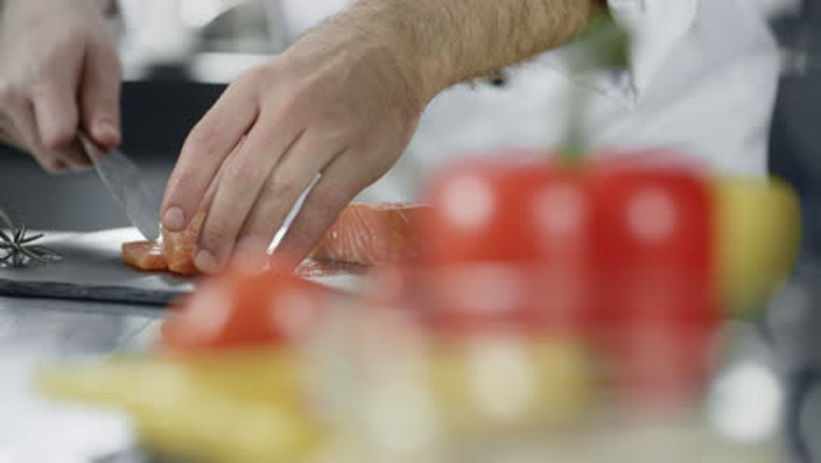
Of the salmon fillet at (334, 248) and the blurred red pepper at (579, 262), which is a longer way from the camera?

The salmon fillet.

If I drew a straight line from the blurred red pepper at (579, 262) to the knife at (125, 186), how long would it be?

~50.3cm.

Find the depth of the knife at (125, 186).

~93.2cm.

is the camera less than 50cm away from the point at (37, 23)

Nope.

